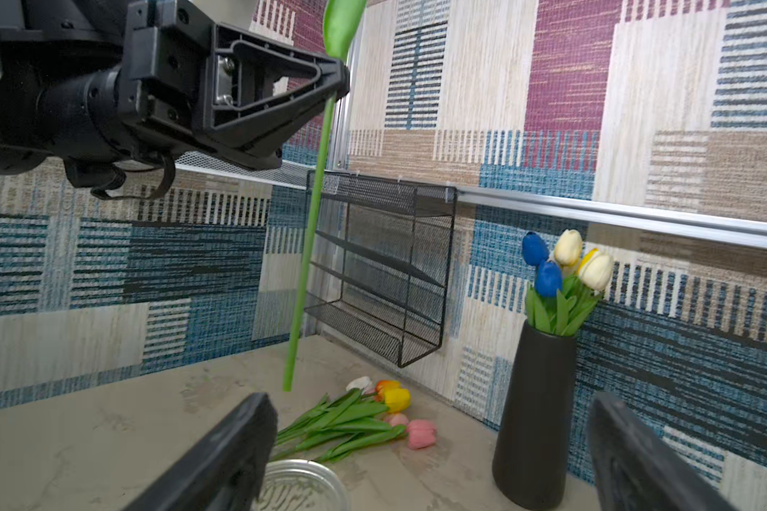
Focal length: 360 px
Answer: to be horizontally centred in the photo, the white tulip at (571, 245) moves left.
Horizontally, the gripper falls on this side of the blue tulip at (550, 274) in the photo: left
